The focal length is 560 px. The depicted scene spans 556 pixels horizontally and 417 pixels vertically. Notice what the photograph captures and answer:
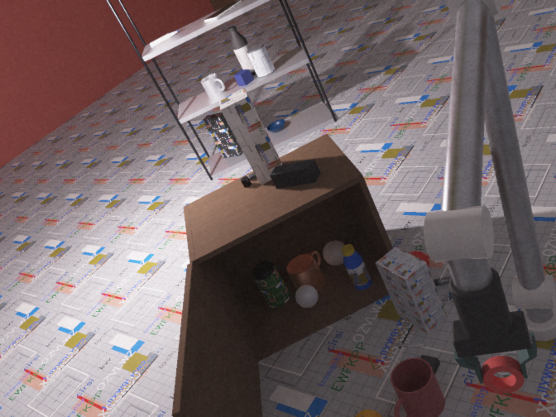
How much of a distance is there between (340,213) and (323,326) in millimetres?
336

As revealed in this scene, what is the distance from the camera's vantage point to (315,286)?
143.3 centimetres

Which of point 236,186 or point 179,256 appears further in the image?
point 179,256

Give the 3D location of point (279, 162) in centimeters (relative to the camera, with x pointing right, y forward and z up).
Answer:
(0.3, 132.4, 10.8)

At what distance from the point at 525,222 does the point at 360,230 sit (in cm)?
63.9

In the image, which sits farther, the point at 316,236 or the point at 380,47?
the point at 380,47

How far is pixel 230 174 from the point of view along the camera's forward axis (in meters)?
2.31

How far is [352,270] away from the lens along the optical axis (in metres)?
1.34

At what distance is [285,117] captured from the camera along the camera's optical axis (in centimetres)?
256.7

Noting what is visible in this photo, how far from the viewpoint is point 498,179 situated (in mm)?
952

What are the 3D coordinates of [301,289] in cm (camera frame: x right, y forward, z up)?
(5.8, 138.4, -19.9)

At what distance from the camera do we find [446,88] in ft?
6.89

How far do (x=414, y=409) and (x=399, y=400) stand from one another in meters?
0.04

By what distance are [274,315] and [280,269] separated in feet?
0.56

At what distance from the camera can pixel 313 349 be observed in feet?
4.27

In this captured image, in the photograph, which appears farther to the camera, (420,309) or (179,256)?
(179,256)

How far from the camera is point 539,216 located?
1333 mm
